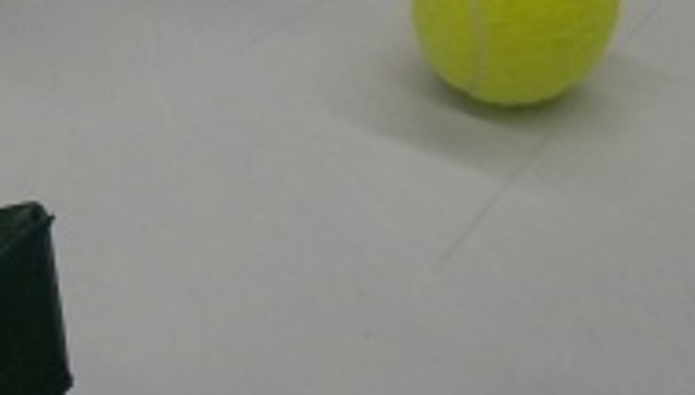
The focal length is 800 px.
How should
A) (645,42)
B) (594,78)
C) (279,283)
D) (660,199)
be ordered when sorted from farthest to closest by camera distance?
(645,42) → (594,78) → (660,199) → (279,283)

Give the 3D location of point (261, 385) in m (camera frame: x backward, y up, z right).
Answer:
(-0.176, -0.042, -0.019)

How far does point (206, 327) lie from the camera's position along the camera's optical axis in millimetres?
190

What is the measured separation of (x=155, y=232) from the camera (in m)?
0.217

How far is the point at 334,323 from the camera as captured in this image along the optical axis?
7.48 inches

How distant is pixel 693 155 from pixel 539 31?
0.213 ft

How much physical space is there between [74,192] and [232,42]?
3.89 inches

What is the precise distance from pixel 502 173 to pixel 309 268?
7.0 centimetres

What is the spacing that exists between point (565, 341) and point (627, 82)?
13.1cm

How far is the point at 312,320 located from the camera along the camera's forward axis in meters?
0.191

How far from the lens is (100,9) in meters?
0.326

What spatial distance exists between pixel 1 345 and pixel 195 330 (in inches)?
4.44

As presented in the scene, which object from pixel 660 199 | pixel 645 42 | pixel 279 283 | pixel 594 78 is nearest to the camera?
pixel 279 283

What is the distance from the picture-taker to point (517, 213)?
8.72 inches

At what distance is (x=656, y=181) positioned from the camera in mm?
233

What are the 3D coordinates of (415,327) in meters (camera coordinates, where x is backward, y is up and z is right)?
(-0.189, -0.031, 0.016)

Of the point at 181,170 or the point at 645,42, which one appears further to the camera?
the point at 645,42

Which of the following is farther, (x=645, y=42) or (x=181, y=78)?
(x=645, y=42)

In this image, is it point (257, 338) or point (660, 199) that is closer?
point (257, 338)

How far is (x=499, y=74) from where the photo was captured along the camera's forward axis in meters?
0.238

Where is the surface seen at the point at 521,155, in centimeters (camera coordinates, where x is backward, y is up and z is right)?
(-24.4, 1.3, 5.4)

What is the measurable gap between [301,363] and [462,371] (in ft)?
0.119

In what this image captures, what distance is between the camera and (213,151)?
0.247 m
